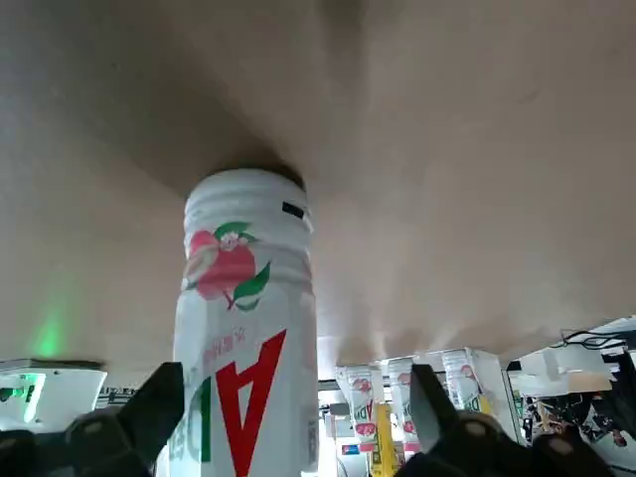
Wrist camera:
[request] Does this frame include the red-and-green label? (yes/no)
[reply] Yes
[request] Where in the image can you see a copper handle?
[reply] I don't see a copper handle.
